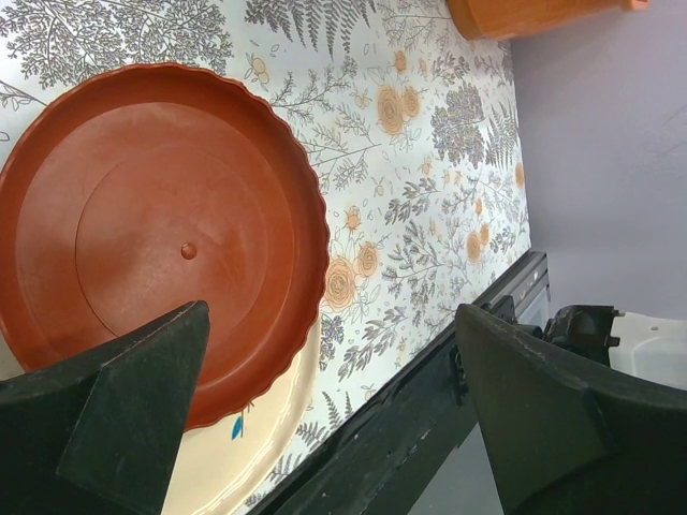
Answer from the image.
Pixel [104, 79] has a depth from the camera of 6.6 inches.
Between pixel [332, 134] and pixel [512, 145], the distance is 16.7 inches.
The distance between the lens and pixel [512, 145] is 25.2 inches.
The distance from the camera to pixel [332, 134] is 12.8 inches.
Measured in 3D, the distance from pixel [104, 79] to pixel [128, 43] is 2.2 inches.
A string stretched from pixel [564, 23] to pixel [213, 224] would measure 18.0 inches.
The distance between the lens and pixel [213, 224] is 8.9 inches.
